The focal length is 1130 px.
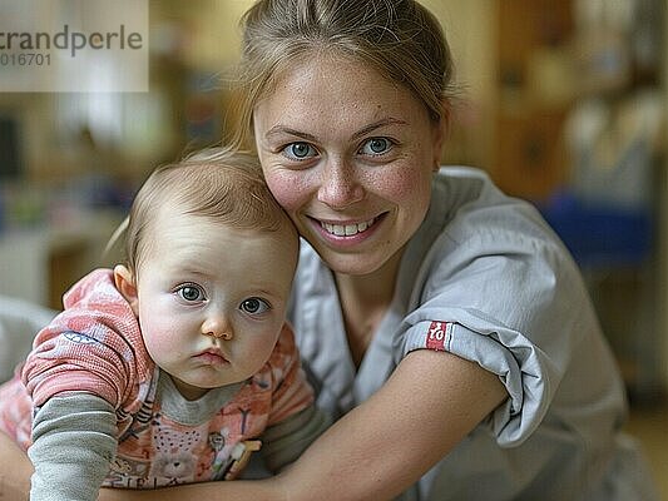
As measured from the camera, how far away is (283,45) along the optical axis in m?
0.83

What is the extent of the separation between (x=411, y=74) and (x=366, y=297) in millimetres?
244

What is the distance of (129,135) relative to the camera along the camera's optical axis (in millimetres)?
2311

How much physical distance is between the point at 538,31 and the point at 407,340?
2.96 m

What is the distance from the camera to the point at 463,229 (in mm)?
918

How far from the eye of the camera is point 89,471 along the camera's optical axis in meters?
0.69

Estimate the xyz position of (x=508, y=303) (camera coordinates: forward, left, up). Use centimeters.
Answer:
(83, -13, -4)

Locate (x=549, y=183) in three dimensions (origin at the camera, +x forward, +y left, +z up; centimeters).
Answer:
(349, -67, 21)

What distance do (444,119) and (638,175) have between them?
2.05 m

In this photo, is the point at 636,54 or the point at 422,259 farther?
the point at 636,54

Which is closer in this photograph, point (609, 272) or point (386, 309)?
point (386, 309)

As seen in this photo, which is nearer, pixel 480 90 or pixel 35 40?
pixel 35 40

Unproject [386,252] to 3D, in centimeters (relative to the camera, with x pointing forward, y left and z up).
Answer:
(86, -4, 0)

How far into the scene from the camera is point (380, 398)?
834mm

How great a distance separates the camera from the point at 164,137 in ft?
8.48

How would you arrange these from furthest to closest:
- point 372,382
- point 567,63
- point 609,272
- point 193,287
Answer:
point 567,63 → point 609,272 → point 372,382 → point 193,287

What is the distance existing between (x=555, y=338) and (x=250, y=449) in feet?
0.82

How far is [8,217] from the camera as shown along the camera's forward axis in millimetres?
2450

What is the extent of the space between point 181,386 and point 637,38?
242 centimetres

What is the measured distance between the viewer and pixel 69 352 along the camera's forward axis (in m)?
0.74

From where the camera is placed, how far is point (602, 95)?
10.3 feet

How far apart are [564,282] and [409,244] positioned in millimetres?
137

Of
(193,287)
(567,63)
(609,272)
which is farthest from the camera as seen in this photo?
(567,63)
